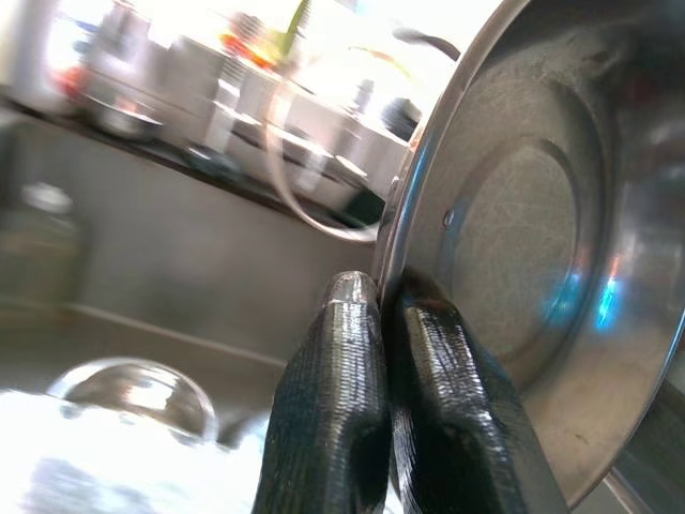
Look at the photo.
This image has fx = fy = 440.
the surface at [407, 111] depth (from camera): 587 millimetres
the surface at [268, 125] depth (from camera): 511 millimetres
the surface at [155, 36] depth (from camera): 494 millimetres
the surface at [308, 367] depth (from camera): 64 millimetres
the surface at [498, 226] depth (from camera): 146 millimetres
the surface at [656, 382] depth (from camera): 176 millimetres
